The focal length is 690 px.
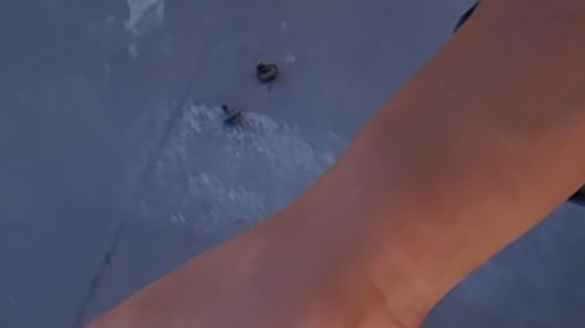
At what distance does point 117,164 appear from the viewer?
0.67 m

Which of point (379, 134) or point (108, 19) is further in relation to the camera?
point (108, 19)

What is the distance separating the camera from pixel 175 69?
28.96 inches

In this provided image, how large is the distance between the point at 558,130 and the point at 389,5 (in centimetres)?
56.9

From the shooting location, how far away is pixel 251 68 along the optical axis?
73.0cm

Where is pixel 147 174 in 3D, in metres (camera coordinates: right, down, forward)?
(-0.141, 0.010, 0.674)

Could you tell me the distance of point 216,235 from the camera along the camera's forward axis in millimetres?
642

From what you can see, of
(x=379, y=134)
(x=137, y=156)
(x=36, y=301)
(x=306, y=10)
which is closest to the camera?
(x=379, y=134)

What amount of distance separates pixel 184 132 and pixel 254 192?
0.10 metres

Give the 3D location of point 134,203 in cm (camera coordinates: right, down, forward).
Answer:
(-14.9, 3.6, 65.6)

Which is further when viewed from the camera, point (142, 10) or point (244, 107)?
point (142, 10)

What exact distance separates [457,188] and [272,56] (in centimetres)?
54.4

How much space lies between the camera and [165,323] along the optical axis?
18.8cm

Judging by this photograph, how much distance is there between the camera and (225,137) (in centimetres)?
69.1

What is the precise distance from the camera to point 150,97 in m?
0.71

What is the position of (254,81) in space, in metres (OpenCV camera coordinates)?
(-0.041, -0.088, 0.725)

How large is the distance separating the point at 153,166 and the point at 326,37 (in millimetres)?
235

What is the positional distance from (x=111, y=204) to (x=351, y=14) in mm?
329

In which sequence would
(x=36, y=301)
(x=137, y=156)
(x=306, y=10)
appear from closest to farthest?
(x=36, y=301)
(x=137, y=156)
(x=306, y=10)

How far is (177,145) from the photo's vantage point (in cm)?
69.2

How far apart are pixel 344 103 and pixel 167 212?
209 mm

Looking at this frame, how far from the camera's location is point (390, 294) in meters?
0.20

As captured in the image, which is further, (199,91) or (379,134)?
(199,91)
